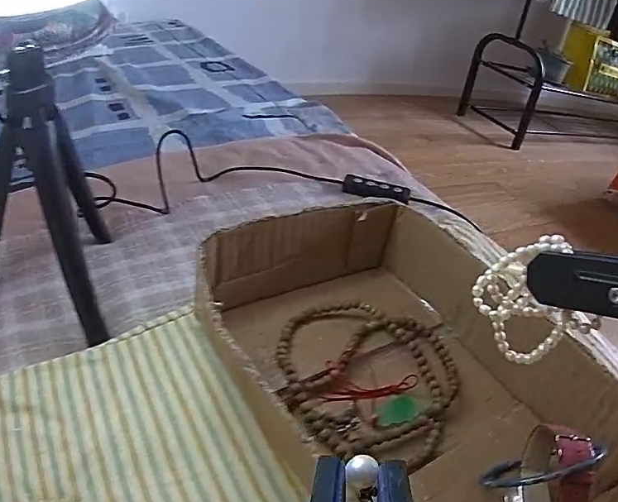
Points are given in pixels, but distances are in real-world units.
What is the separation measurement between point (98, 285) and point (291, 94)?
57.1 centimetres

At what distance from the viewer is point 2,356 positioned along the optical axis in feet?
0.967

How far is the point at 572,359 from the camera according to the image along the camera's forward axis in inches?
10.77

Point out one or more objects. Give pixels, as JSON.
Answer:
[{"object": "small pearl earring", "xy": [361, 468]}]

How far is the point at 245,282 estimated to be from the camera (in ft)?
1.130

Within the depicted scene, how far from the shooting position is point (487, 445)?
0.271m

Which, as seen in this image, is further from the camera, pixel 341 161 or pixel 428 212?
pixel 341 161

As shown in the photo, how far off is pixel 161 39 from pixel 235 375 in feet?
3.717

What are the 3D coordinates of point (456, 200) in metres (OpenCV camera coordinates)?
(0.382, -0.140, 1.303)

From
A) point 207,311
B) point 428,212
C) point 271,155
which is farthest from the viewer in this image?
point 271,155

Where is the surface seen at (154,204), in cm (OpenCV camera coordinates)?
(-14.5, -4.7, 46.4)

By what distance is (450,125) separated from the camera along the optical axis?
182.2 centimetres

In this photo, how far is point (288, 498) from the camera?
23.8 cm

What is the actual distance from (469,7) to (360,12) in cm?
52.0

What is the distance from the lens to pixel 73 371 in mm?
290

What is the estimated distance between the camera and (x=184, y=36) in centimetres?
119.4

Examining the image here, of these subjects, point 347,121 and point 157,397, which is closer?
point 157,397

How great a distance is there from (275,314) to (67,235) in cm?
15.0
